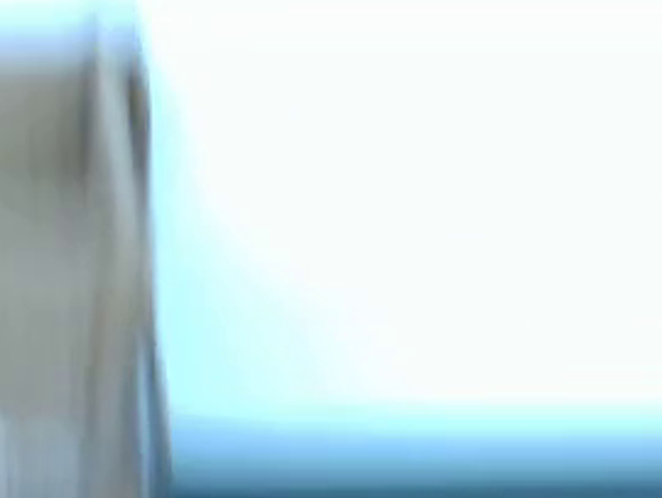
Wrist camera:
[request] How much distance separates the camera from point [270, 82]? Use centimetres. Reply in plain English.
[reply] Relative to the camera, point [270, 82] sits at a depth of 65.7 cm.
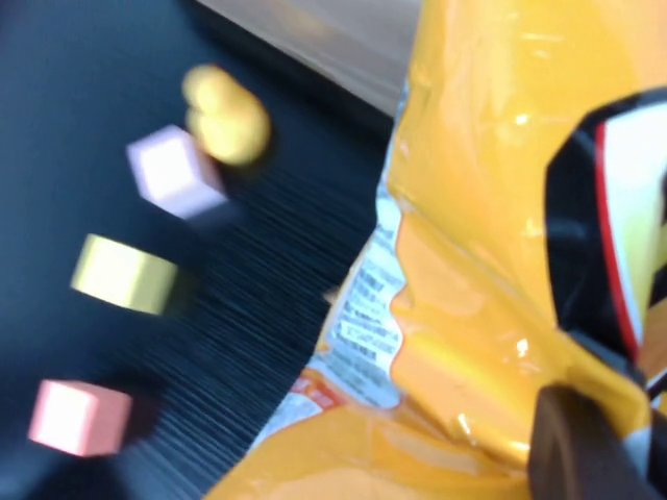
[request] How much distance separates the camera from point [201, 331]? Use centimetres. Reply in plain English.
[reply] Relative to the camera, point [201, 331] sits at a depth of 41.3 cm.
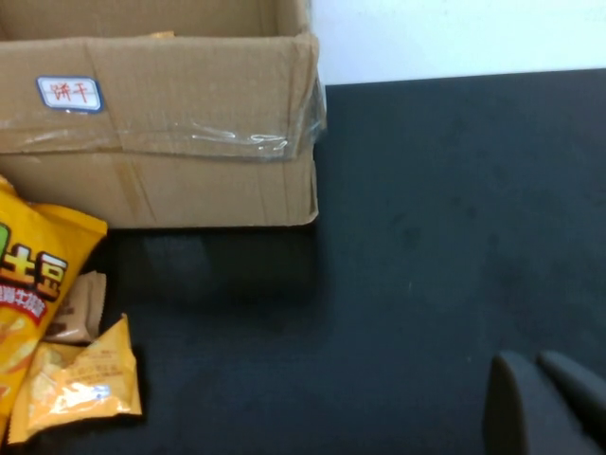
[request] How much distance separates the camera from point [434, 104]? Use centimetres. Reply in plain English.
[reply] Relative to the camera, point [434, 104] sits at a depth of 60.1 cm.
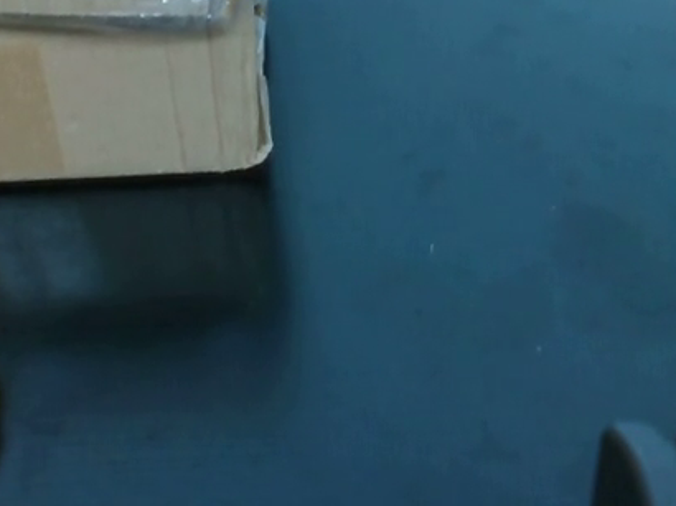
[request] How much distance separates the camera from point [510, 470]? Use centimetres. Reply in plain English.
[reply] Relative to the camera, point [510, 470] sits at a depth of 38.9 cm.
